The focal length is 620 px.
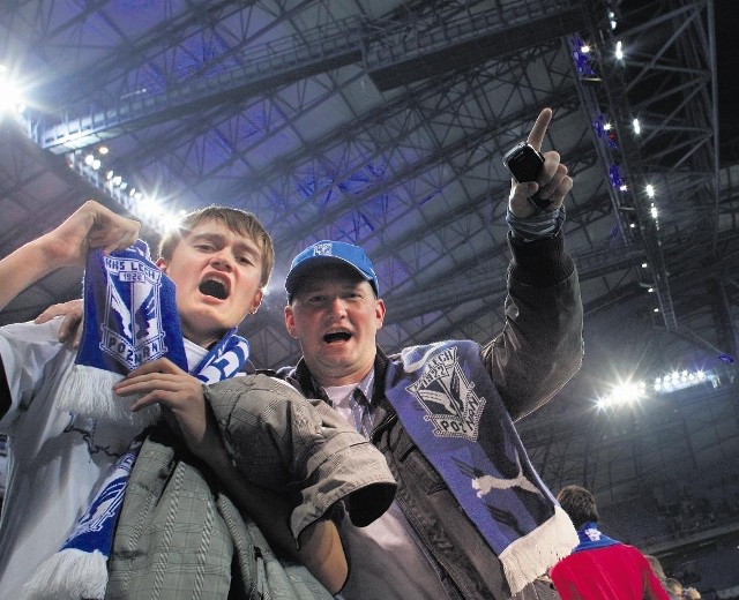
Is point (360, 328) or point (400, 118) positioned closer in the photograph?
point (360, 328)

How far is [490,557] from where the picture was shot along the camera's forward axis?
1482 millimetres

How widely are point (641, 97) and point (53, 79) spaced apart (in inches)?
427

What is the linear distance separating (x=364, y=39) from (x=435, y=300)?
6814mm

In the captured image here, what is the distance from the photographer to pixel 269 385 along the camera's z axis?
1316 millimetres

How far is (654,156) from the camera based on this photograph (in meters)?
11.7

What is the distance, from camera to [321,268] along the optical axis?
6.40ft

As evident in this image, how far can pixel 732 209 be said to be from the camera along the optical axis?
15734 millimetres

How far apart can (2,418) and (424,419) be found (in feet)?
3.33

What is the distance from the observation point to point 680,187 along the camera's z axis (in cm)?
1237

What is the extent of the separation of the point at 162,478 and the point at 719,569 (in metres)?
20.5

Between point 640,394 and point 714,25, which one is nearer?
point 714,25

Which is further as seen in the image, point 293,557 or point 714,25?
point 714,25

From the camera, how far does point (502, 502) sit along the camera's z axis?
1564 mm

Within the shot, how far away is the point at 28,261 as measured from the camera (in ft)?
4.70

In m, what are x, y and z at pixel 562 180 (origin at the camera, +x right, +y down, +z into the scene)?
(0.52, -0.32, 1.66)

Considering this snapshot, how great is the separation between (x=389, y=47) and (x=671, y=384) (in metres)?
14.7

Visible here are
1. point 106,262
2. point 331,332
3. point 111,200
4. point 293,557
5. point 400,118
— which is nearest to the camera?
point 293,557

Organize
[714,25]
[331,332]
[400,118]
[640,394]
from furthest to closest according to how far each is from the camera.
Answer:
[640,394]
[400,118]
[714,25]
[331,332]

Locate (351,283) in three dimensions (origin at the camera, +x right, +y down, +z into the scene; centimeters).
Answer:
(-6, -5, 195)

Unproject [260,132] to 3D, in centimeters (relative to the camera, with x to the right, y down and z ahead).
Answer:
(-233, -358, 1314)

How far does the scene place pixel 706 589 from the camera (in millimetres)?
16969

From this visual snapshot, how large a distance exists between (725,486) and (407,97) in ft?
52.7
